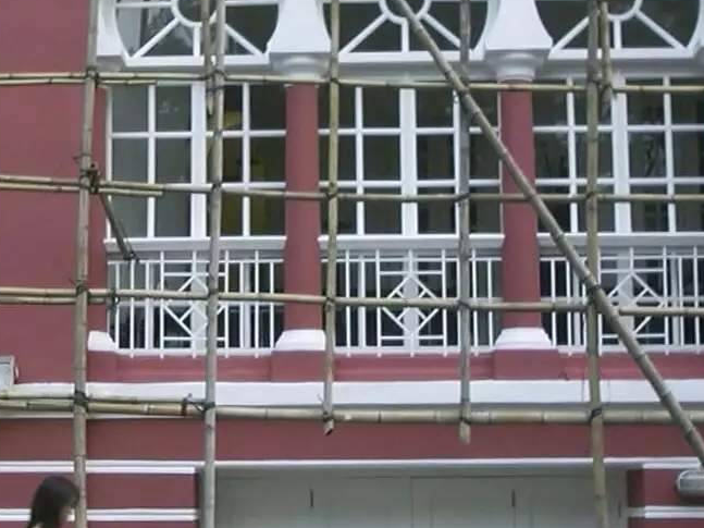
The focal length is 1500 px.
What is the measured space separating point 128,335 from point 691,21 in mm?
4371

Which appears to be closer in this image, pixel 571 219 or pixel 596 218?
pixel 596 218

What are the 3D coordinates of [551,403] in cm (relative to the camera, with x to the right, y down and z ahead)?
(125, 88, 967)

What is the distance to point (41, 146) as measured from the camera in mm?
9712

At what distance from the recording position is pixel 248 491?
992cm

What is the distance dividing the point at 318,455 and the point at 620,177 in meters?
2.75

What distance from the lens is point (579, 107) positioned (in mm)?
10466

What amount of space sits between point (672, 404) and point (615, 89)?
1.89 m

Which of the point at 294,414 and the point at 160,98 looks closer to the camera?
the point at 294,414

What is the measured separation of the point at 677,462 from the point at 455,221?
7.07 ft

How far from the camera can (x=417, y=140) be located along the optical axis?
406 inches

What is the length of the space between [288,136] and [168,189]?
1.51 metres

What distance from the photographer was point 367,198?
876cm

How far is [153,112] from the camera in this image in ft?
34.4

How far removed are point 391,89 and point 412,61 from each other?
27 centimetres

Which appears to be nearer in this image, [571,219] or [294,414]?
[294,414]

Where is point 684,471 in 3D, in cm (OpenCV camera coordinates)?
(208, 131, 969)

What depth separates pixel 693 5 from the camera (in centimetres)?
1050

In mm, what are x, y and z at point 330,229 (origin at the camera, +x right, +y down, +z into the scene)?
(-129, -201, 8694)

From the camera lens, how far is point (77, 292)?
29.0 ft

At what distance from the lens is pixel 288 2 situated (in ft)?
32.4
